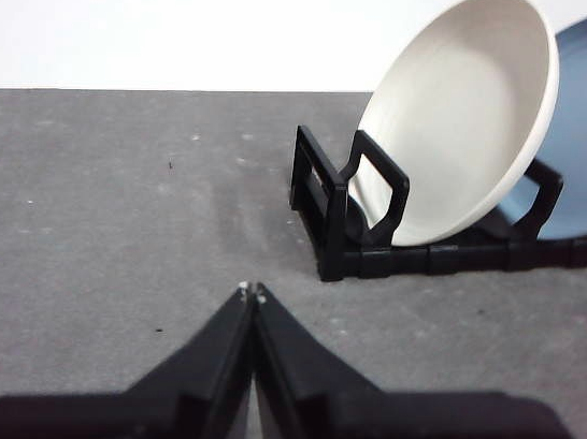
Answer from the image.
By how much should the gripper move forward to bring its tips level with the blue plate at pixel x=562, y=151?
Only counting the approach direction, the blue plate at pixel x=562, y=151 is forward of the fingertip plane by 28.8 cm.
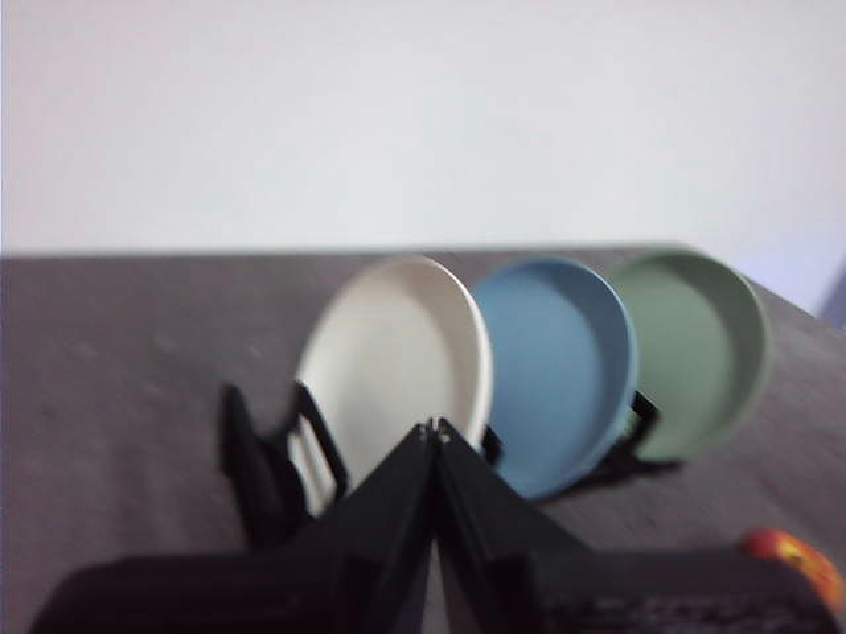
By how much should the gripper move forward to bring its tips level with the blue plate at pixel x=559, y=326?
Only counting the approach direction, the blue plate at pixel x=559, y=326 is forward of the fingertip plane by 33.9 cm.
